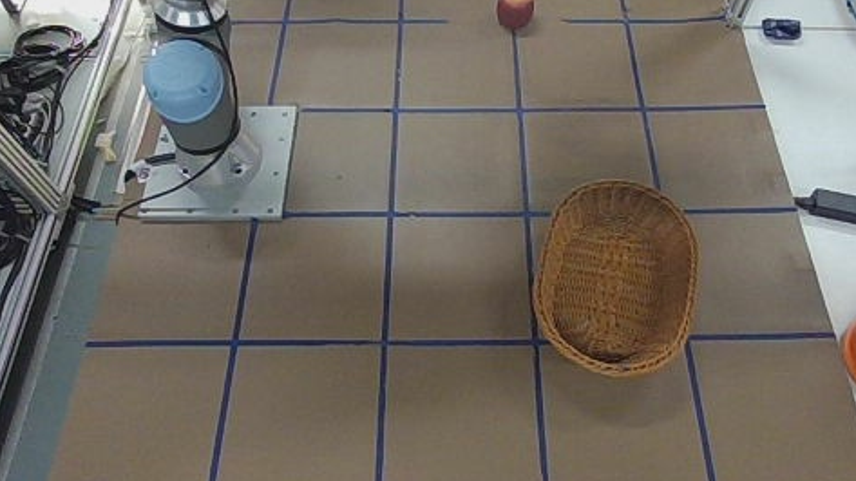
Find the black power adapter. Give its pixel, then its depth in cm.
(827, 205), 125.3 cm
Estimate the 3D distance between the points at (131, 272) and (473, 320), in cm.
58.1
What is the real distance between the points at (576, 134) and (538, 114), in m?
0.086
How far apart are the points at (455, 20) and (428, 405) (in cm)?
83.1
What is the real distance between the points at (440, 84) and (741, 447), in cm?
84.3
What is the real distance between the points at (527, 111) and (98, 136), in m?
1.635
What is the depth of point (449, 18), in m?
1.424
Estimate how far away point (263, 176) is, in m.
1.207
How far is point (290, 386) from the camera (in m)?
1.032
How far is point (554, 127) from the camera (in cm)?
127.5
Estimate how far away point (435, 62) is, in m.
1.360
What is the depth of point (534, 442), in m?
0.982
